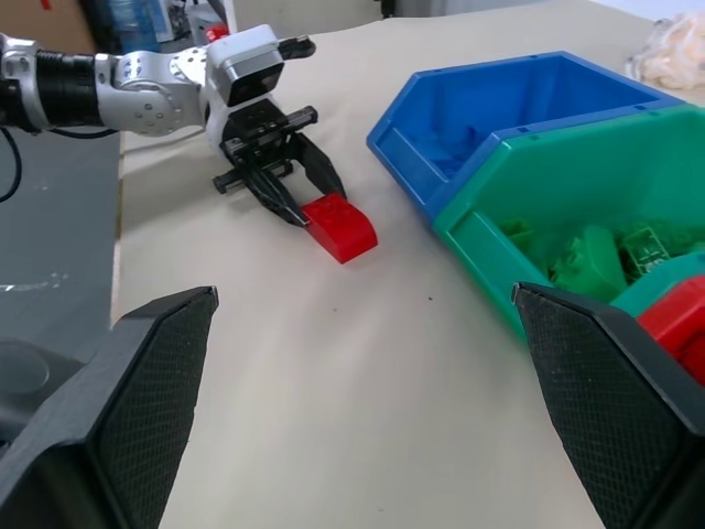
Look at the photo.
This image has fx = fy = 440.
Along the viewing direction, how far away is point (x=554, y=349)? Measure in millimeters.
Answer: about 85 millimeters
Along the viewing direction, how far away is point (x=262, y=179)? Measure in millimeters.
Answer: about 328 millimeters
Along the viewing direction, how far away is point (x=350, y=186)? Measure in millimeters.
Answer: about 364 millimeters
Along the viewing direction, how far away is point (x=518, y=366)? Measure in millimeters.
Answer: about 230 millimeters
